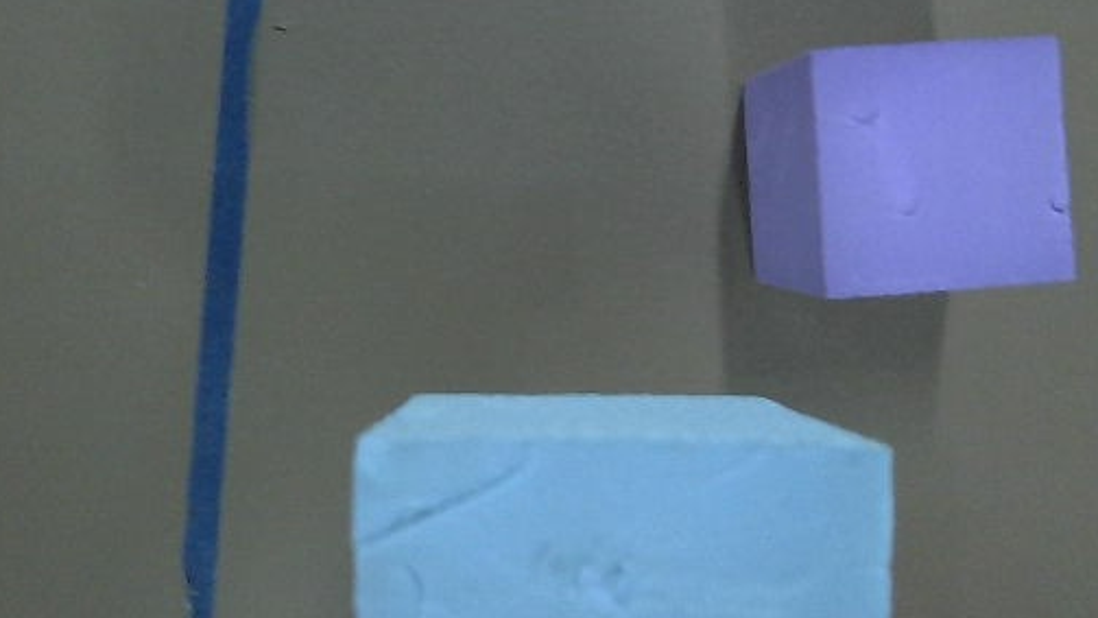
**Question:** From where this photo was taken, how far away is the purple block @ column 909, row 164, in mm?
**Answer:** 241 mm

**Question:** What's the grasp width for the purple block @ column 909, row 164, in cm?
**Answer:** 7.8 cm

